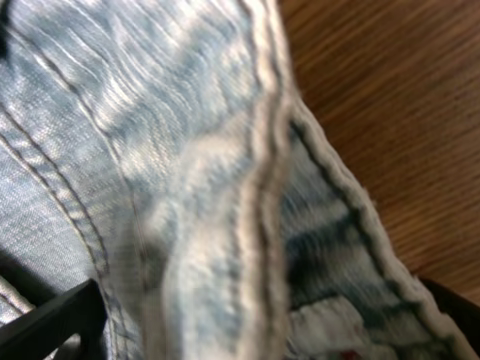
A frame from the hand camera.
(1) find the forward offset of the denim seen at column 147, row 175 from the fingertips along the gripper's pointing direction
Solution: I'd say 0.014 m.
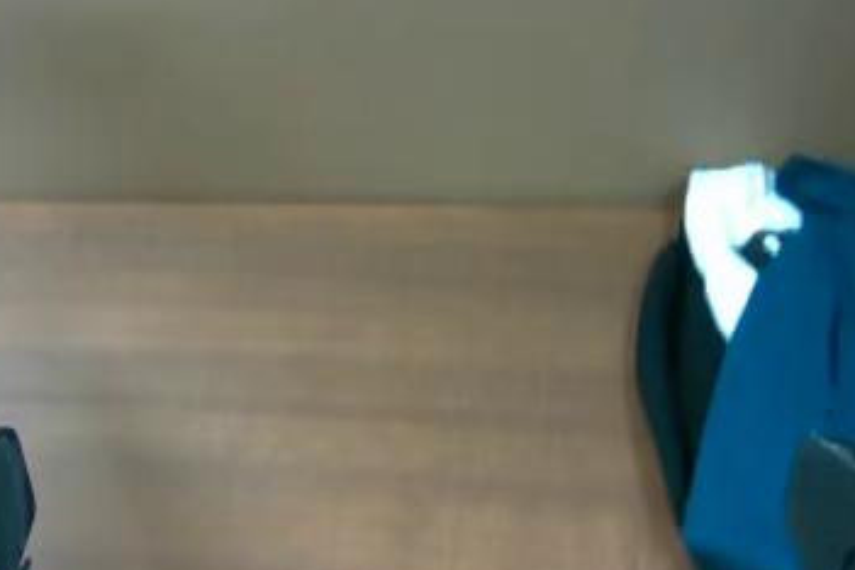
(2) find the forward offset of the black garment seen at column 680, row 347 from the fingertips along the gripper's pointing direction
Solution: I'd say 0.316 m.
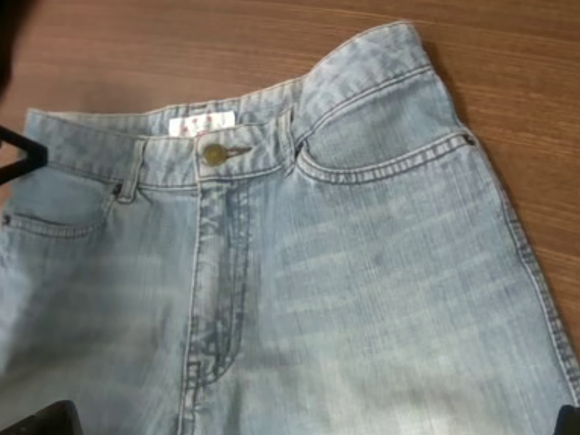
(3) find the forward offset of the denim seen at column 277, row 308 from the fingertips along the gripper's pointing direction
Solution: I'd say 0.208 m.
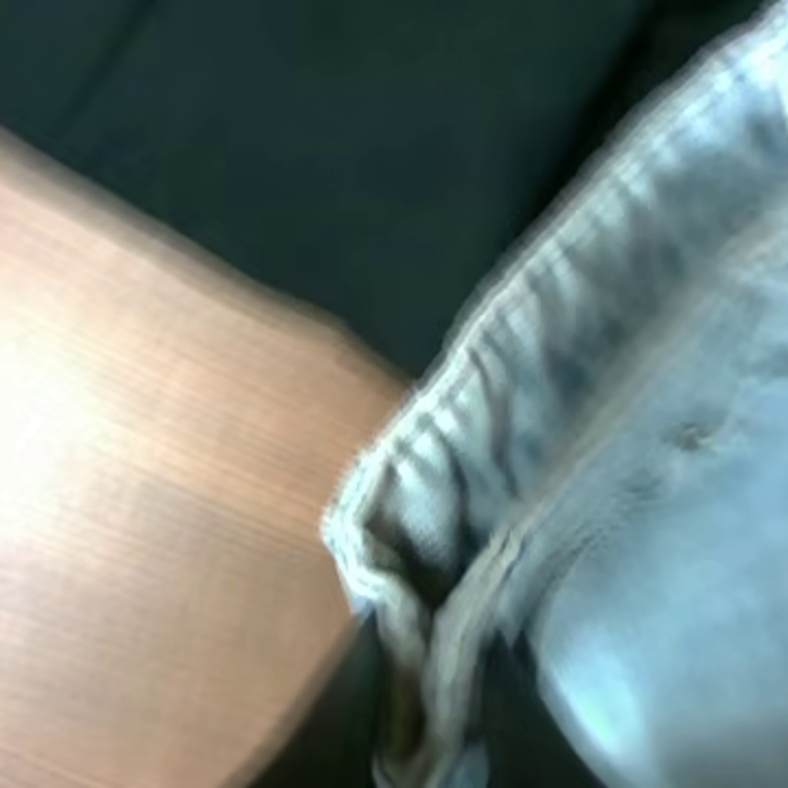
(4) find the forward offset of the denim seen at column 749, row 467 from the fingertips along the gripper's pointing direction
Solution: I'd say 0.095 m.
